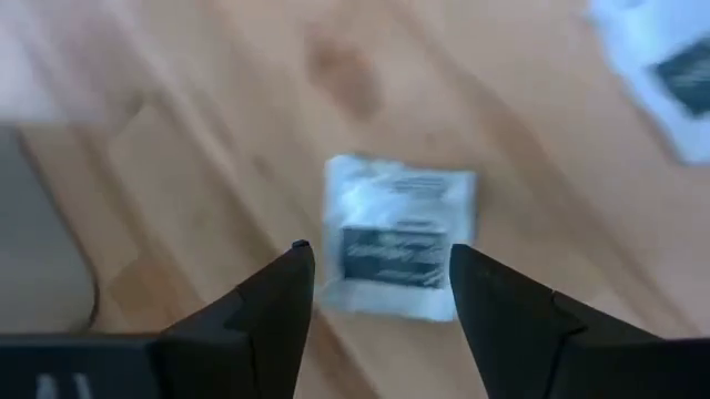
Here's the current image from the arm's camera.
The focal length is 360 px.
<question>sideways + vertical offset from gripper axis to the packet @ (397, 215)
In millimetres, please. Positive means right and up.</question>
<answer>[4, 9]</answer>
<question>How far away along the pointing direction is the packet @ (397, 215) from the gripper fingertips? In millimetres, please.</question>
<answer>18</answer>
